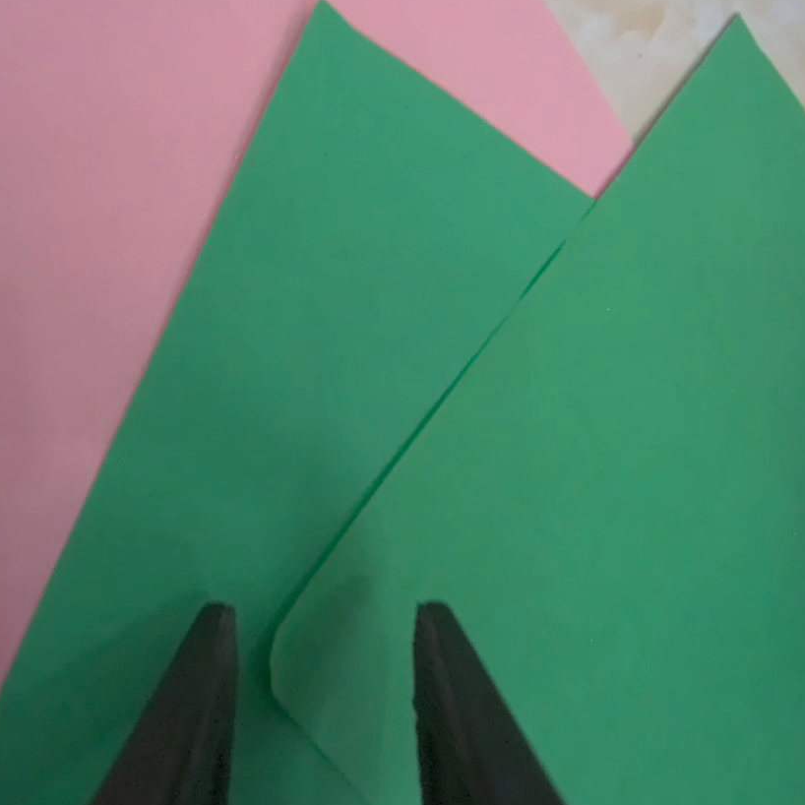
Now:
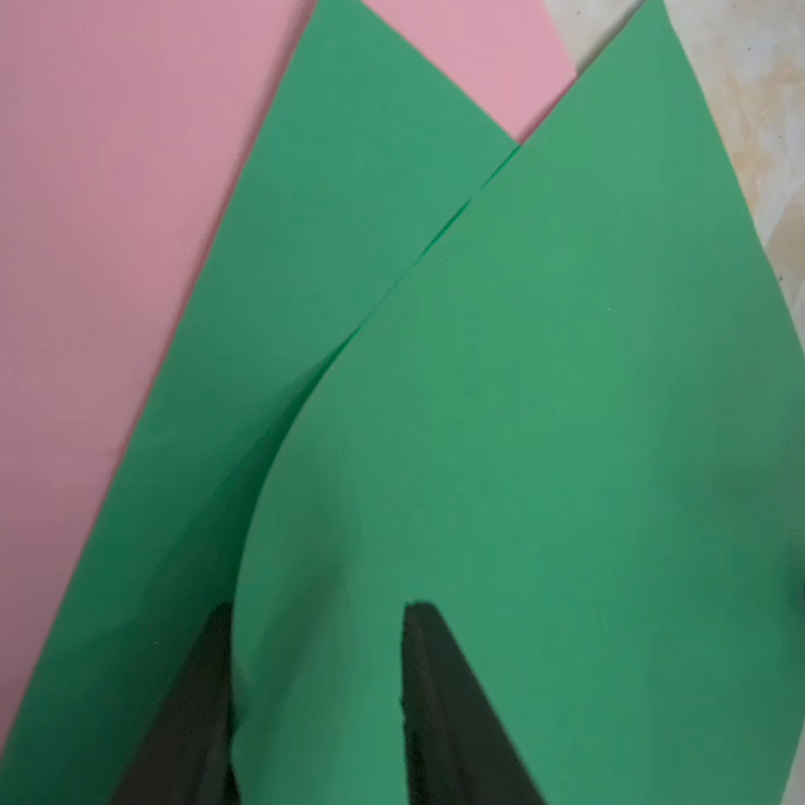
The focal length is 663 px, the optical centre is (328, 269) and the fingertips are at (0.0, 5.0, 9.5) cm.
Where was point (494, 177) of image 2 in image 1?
[572, 232]
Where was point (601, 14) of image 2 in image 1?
[667, 52]
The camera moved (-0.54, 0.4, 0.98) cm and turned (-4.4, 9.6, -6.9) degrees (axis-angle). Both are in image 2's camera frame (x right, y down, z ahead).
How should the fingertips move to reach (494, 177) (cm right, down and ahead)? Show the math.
Match in image 1: (572, 232)
Lens distortion: small
With the camera's turn undone = (572, 232) rotated by (4.4, -9.6, 6.9) degrees = (459, 205)
Shift in x = 459 - 494 = -35 px
Pixels from centre = 459 - 328 = 131 px
Depth = (focal length * move right - pixels from centre * move ahead) / shift = (663 * (-0.54) - 131 * 0.98) / (-35) = (-358.02 - 128.38) / (-35) = -486.4 / (-35) = 13.9 cm
Right of the camera = (x - centre x) * depth / focal length = (494 - 328) * 13.9 / 663 = 3.5 cm
Down from the camera = (y - centre y) * depth / focal length = (177 - 269) * 13.9 / 663 = -1.9 cm
From the fingertips = (right, down, depth) - fingertips = (3.5, -1.9, 13.9) - (0.0, 5.0, 9.5) = (3.5, -6.9, 4.4) cm
Between the fingers? no
